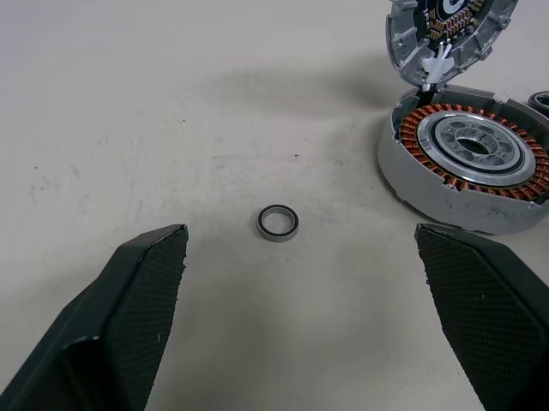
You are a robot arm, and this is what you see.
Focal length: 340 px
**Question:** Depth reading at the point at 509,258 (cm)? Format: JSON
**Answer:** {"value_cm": 7.1}

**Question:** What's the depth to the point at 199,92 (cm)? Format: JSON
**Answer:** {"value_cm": 23.2}

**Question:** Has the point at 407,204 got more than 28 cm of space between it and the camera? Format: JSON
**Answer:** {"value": false}

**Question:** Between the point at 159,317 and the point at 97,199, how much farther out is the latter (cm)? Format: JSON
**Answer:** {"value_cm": 8.9}

